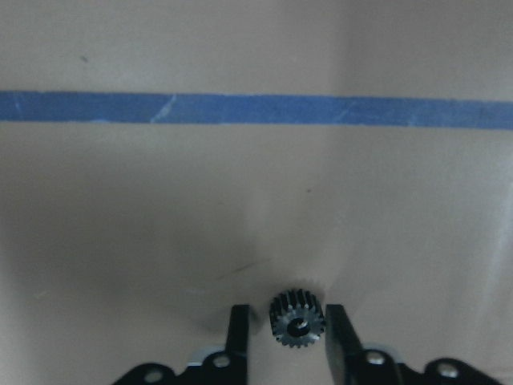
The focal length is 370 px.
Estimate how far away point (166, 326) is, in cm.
15.6
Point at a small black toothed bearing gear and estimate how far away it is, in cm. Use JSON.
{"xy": [296, 316], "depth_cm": 14.7}
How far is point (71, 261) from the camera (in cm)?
14.3
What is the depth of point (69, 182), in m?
0.133
